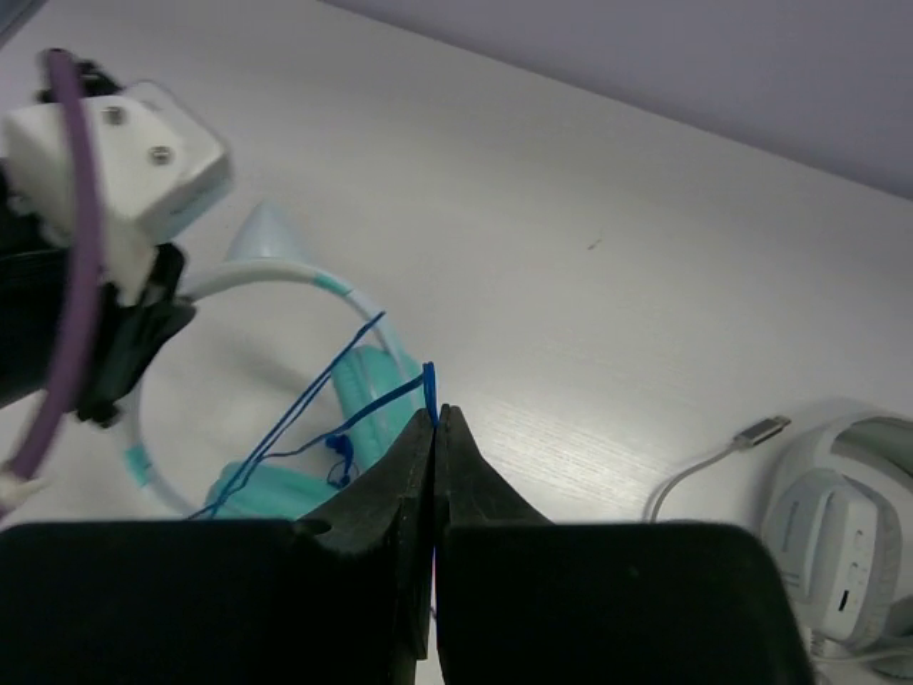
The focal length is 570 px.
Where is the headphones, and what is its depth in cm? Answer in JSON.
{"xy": [832, 534], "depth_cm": 37.6}
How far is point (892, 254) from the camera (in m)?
0.56
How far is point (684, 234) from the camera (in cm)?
55.5
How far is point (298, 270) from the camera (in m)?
0.35
